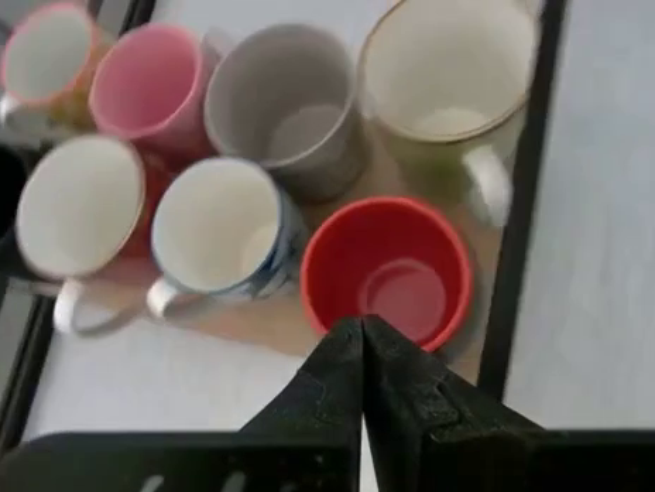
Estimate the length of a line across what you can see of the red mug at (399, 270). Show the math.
Actual span ≈ 8.7 cm
Edges: (305, 255), (471, 282)
Span in the image = √((471 - 305)² + (282 - 255)²) = 168 px
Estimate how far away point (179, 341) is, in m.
0.431
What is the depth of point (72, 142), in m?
0.300
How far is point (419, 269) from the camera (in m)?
0.287
